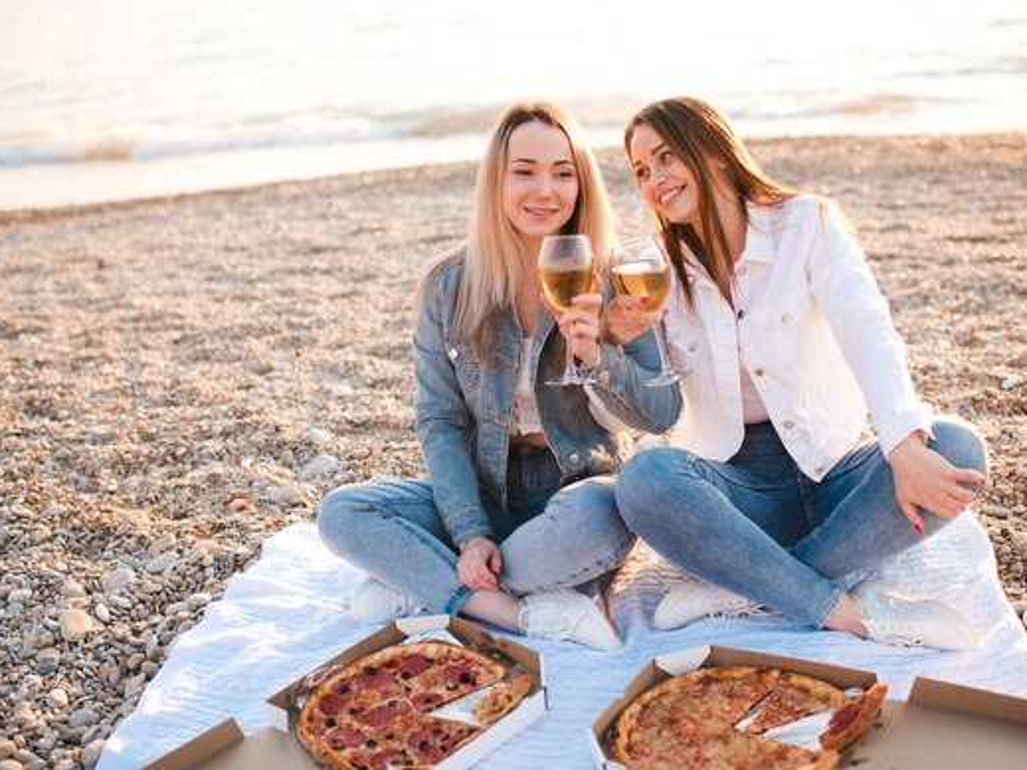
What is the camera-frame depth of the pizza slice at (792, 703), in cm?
273.2
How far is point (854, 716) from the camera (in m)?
2.596
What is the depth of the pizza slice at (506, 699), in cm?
291.8
